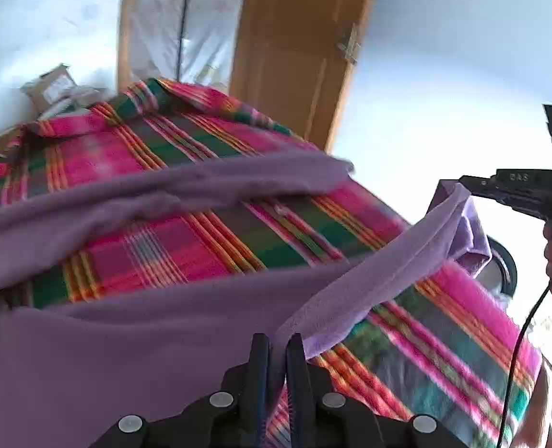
**closest to cam between the surface at 411,40 and the plaid blanket near 204,245?
[a] the plaid blanket near 204,245 [b] the surface at 411,40**
a

**Give the depth of the surface at 378,391 relative to the camera.
[a] 6.7 in [b] 12.9 in**
a

**distance from camera to the wooden door near 305,39?
[a] 22.6 in [b] 47.8 in [c] 10.7 in [d] 5.1 in**
b

